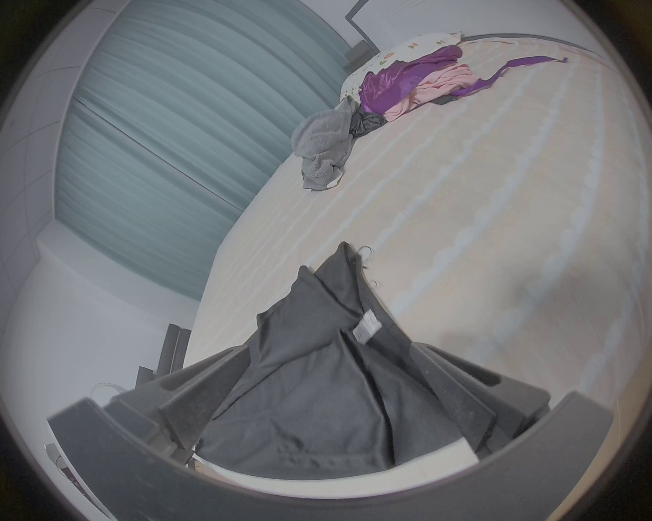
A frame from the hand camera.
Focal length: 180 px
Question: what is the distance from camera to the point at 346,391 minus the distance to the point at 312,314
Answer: -8.2 cm.

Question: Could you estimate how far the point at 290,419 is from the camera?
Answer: 15.6 cm.

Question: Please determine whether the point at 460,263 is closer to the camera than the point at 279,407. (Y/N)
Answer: Y.

